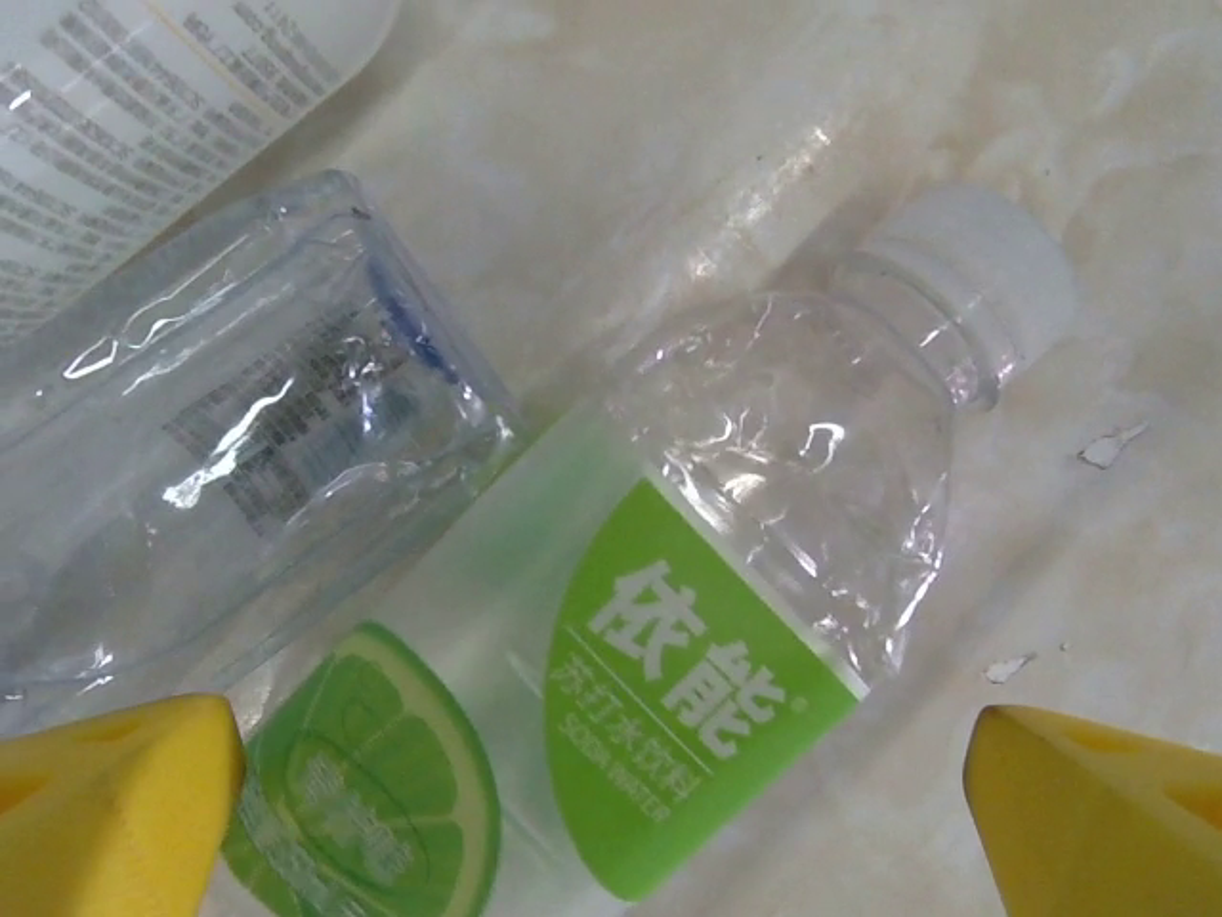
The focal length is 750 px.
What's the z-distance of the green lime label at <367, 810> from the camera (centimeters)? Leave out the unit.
9.3
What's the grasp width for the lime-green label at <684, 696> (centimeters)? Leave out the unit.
3.4
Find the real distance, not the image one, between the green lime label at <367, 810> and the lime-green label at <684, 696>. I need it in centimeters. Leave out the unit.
4.2
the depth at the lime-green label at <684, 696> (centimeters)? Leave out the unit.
9.4
